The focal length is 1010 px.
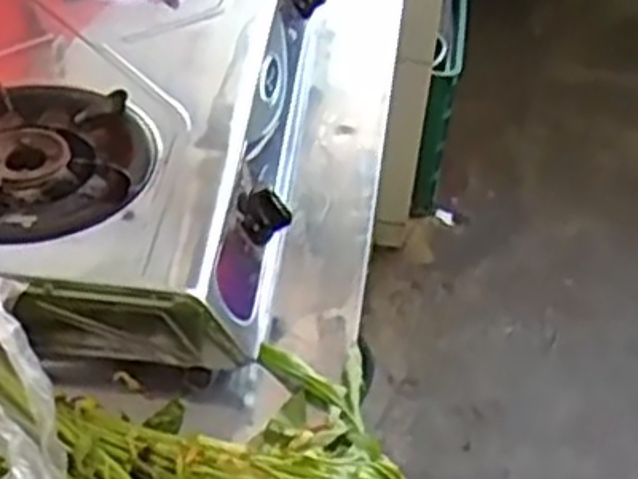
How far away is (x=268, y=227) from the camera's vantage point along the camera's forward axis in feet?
2.875

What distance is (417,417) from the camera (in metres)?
1.742

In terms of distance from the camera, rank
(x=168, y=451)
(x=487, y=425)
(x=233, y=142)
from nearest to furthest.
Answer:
1. (x=168, y=451)
2. (x=233, y=142)
3. (x=487, y=425)

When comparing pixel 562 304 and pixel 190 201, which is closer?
pixel 190 201

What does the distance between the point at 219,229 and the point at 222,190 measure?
0.047 meters

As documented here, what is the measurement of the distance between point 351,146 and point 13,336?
53.4cm

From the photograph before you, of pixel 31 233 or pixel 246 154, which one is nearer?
pixel 31 233

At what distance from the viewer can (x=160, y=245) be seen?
0.855 m

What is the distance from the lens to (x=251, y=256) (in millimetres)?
857

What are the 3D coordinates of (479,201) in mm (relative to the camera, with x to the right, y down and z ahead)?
(331, -78, 2098)

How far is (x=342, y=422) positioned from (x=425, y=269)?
1235mm

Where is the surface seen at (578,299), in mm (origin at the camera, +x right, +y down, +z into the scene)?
(501, 115, 1974)

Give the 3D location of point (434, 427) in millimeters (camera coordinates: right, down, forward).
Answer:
(197, 319, 1739)

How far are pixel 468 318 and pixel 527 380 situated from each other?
0.169 m

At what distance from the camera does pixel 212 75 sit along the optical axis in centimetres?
103.7

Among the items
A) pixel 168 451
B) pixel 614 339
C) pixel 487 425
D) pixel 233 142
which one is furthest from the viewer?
pixel 614 339

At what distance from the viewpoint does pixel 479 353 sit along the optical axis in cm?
187.1

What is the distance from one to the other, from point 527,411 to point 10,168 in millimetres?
1176

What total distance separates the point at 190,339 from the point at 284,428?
0.335 feet

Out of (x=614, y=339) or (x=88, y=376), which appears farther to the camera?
(x=614, y=339)

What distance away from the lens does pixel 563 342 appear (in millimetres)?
1929

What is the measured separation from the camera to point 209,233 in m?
0.862

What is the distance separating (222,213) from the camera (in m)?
0.866
